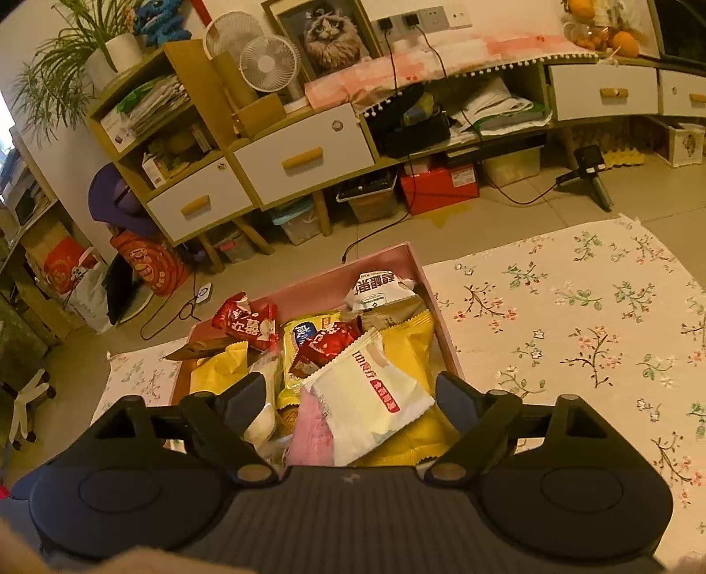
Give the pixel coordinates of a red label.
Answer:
(385, 397)

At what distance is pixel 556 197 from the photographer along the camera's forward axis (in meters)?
0.79

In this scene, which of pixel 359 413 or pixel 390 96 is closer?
pixel 359 413

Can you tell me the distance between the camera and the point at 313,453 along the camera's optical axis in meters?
0.17

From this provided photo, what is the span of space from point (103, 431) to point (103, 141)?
3.853ft

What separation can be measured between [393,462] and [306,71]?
1087 mm

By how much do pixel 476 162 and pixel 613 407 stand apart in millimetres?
843

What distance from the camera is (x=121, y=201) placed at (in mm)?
951

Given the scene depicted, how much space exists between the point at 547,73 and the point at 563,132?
22.0 cm

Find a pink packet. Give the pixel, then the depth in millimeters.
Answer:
[313, 428], 188 millimeters

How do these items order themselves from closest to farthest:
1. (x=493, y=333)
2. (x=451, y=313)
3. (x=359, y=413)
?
(x=359, y=413) < (x=493, y=333) < (x=451, y=313)

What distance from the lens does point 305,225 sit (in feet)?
3.48

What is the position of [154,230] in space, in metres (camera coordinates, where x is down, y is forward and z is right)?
(-0.271, 1.088, -0.757)

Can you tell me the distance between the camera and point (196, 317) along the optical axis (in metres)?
1.05

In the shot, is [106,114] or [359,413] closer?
[359,413]

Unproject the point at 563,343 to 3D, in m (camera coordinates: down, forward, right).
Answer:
(0.033, 0.213, 0.164)

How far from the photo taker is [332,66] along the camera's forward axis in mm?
864

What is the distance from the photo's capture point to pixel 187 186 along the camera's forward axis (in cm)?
90.4

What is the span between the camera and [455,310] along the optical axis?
27.8cm
